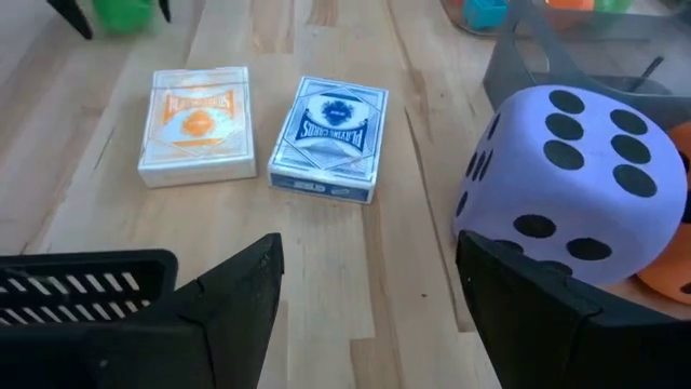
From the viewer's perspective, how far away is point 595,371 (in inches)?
2.40

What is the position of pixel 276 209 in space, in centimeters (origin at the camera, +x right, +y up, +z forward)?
(-4.1, -0.9, 21.8)

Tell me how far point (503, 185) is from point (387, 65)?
193 mm

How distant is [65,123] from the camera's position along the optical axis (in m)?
0.241

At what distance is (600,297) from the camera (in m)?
0.069

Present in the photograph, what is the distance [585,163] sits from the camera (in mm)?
148

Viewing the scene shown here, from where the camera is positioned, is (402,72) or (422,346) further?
(402,72)

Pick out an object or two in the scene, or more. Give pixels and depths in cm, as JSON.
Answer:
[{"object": "blue card pack", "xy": [328, 136], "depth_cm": 23.0}, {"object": "orange card pack", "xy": [200, 123], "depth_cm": 22.8}, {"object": "purple die", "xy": [571, 185], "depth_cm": 14.3}]

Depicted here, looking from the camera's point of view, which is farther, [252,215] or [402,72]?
[402,72]

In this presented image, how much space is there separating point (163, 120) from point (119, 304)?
0.396 ft

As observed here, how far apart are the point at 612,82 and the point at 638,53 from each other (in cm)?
2.9

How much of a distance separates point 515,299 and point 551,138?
0.101 metres

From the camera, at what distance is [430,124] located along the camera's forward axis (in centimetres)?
27.3

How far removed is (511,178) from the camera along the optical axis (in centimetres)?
15.5

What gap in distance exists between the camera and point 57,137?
23.4 centimetres

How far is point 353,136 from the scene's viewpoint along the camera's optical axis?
0.232 meters

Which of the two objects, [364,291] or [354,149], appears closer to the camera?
[364,291]

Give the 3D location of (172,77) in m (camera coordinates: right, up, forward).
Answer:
(-0.122, 0.083, 0.249)
